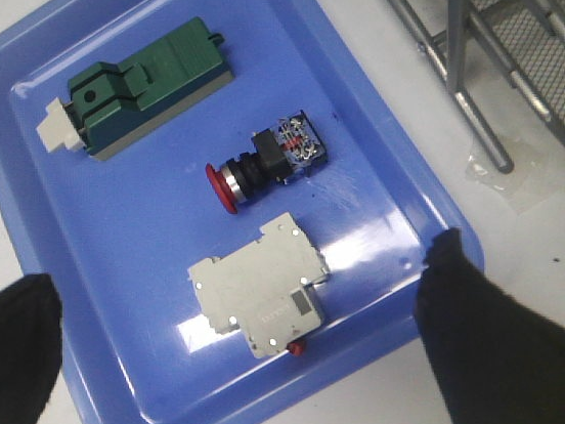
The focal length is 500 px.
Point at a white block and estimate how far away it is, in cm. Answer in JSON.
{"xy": [258, 297], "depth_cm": 29.4}
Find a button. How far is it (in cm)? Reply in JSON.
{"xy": [263, 166], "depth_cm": 31.7}
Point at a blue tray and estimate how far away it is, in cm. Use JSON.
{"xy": [3, 86], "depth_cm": 40.1}
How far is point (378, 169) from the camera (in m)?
0.322
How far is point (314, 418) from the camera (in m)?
0.308
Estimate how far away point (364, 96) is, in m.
0.313
